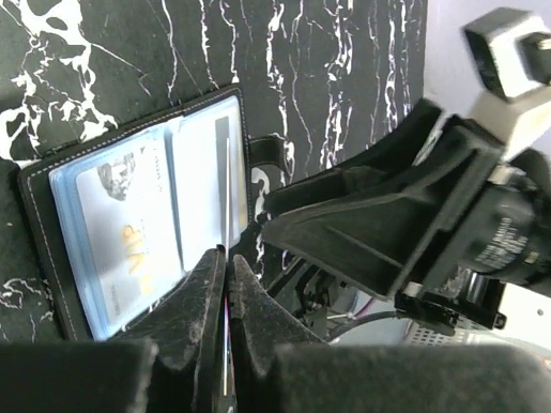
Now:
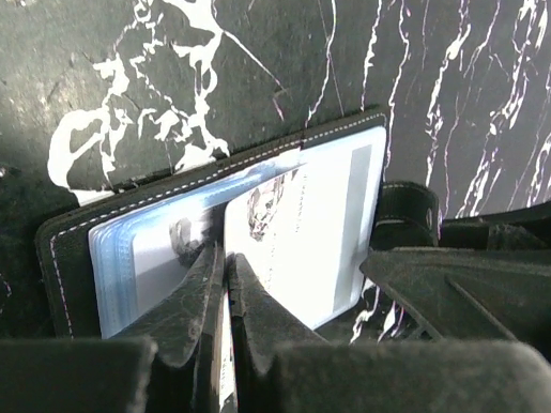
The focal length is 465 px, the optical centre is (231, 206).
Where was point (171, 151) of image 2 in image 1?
[75, 127]
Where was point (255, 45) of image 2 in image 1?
[115, 48]
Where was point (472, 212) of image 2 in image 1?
[336, 144]
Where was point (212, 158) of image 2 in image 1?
[105, 129]
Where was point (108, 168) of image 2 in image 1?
[35, 144]
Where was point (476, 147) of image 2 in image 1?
[321, 92]
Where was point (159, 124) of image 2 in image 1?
[63, 110]
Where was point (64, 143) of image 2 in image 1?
[3, 131]
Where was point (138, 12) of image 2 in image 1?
[32, 42]
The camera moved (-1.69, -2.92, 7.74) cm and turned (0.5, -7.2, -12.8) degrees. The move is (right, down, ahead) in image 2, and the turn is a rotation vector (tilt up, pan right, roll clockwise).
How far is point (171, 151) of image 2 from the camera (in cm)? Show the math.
In image 1: (75, 127)
Lens distortion: small
With the camera's turn undone = (75, 127) rotated by (-0.5, 7.2, 12.8) degrees = (157, 108)
Parallax in y = 108 - 151 = -43 px
Pixels from centre = 108 - 206 = -98 px
Depth = (focal length · move down - pixels from centre · move ahead) / parallax = (465 · (-2.92) - (-98) · 7.74) / (-43) = (-1357.8 - (-758.52)) / (-43) = -599.28 / (-43) = 13.9 cm
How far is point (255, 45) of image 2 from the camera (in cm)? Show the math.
In image 1: (115, 48)
Lens distortion: small
With the camera's turn undone = (115, 48) rotated by (-0.5, 7.2, 12.8) degrees = (212, 40)
Parallax in x = 212 - 255 = -43 px
Pixels from centre = 212 - 231 = -19 px
Depth = (focal length · move right - pixels from centre · move ahead) / parallax = (465 · (-1.69) - (-19) · 7.74) / (-43) = (-785.85 - (-147.06)) / (-43) = -638.79 / (-43) = 14.9 cm
